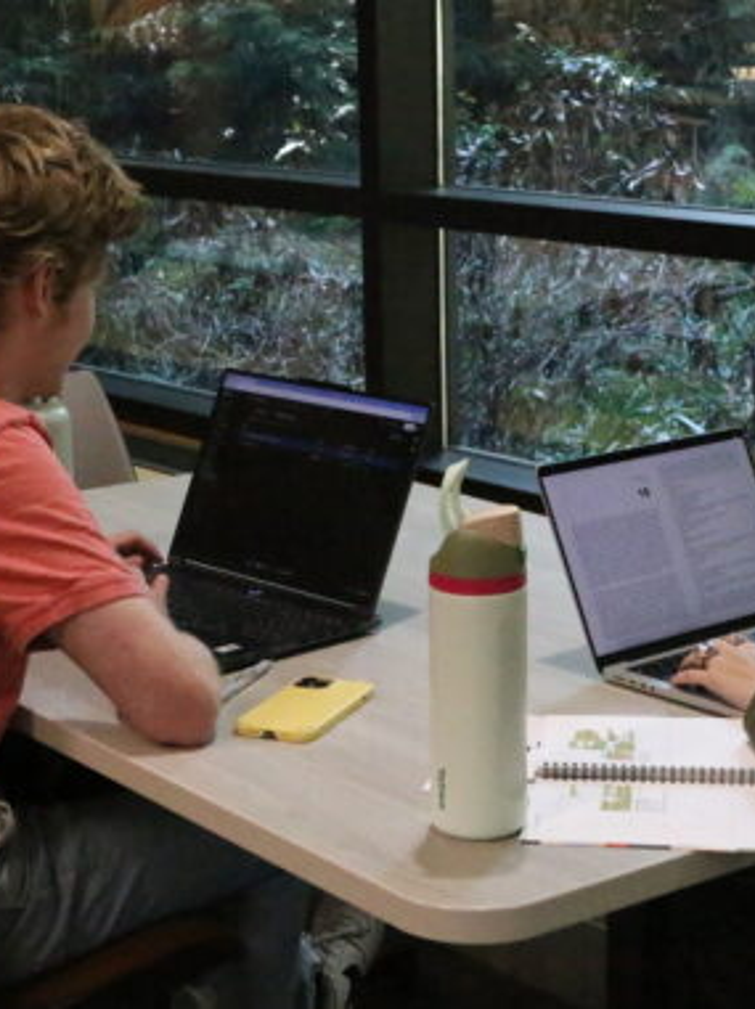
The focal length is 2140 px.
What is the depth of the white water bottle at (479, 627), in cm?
175.1
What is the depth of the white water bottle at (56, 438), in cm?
288.6
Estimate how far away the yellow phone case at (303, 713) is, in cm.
212.5
